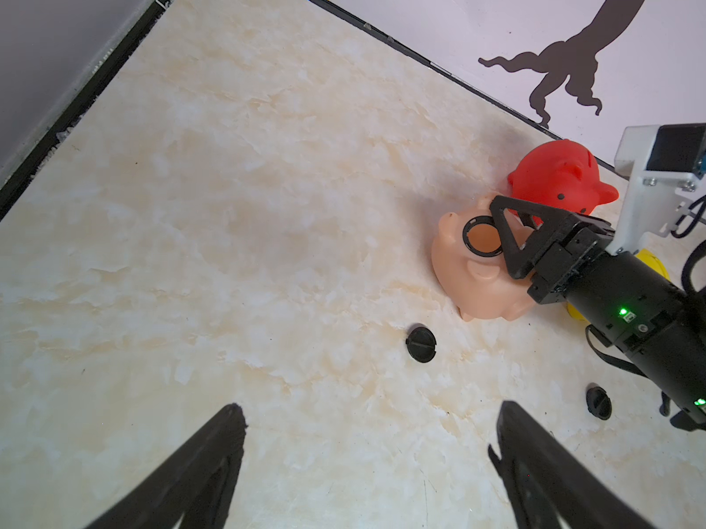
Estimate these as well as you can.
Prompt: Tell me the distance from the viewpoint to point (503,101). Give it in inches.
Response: 21.0

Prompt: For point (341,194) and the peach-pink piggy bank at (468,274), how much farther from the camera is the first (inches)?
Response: 2.4

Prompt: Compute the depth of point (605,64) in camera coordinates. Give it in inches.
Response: 18.0

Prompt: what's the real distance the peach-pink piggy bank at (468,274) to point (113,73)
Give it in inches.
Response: 16.8

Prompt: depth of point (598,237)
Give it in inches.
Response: 8.0

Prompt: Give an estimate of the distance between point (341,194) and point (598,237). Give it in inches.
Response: 9.9

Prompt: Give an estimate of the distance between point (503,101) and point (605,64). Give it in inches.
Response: 6.1

